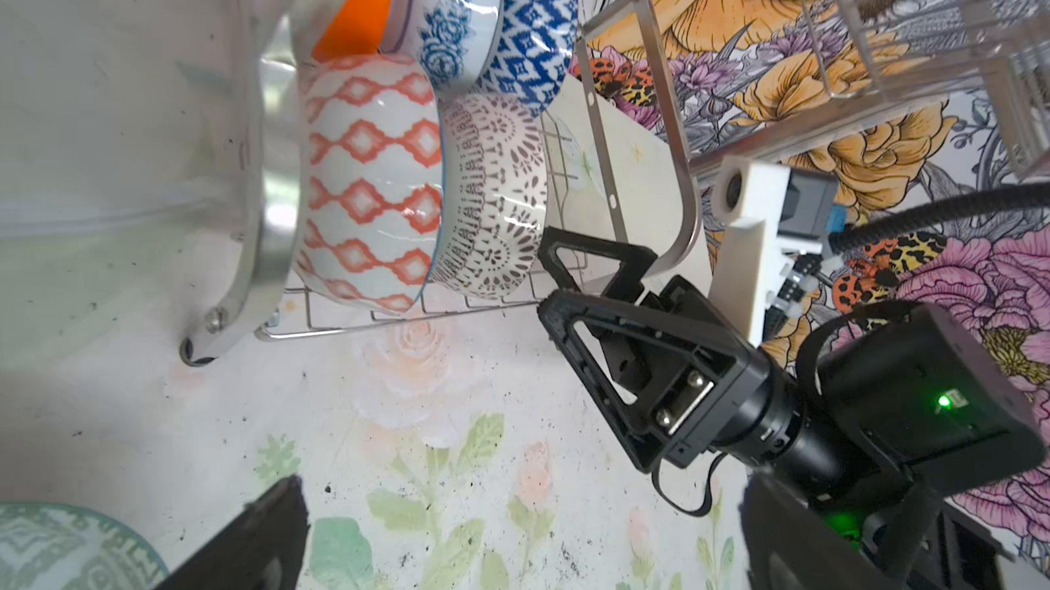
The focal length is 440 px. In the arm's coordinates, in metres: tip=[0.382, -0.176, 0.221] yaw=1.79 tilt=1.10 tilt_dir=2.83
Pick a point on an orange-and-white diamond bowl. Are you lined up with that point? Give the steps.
Orange-and-white diamond bowl: pixel (368, 178)
Going straight down, the gripper lands at: (237, 482)
Offset right in the picture ~ -0.016 m (measured in the arm's xy plane; from this camera angle, the point appears right of the landing spot)
Offset up in the picture ~ 0.098 m
Picture right, in the arm's axes = (cos(yaw), sin(yaw)) = (cos(1.79), sin(1.79)) = (-0.217, 0.976)
Picture up, in the arm's axes = (-sin(yaw), cos(yaw)) = (-0.976, -0.217)
Move = offset right * picture right + offset up * picture up = -0.016 * (-0.217, 0.976) + 0.098 * (-0.976, -0.217) = (-0.092, -0.037) m
Goal = tip + move = (0.382, -0.176) + (-0.092, -0.037) = (0.290, -0.213) m
Length of the move = sqrt((-0.092)**2 + (-0.037)**2) = 0.099 m
Lined up (within 0.02 m)? 0.099 >= 0.02, so no
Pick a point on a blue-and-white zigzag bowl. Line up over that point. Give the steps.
Blue-and-white zigzag bowl: pixel (527, 26)
Going straight down, the gripper lands at: (237, 482)
Offset right in the picture ~ 0.070 m
Offset up in the picture ~ 0.242 m
Picture right, in the arm's axes = (cos(yaw), sin(yaw)) = (cos(1.79), sin(1.79)) = (-0.217, 0.976)
Picture up, in the arm's axes = (-sin(yaw), cos(yaw)) = (-0.976, -0.217)
Move = offset right * picture right + offset up * picture up = 0.070 * (-0.217, 0.976) + 0.242 * (-0.976, -0.217) = (-0.251, 0.016) m
Goal = tip + move = (0.382, -0.176) + (-0.251, 0.016) = (0.131, -0.160) m
Length of the move = sqrt((-0.251)**2 + 0.016**2) = 0.252 m
Lined up before the move (within 0.02 m)? 0.252 >= 0.02, so no
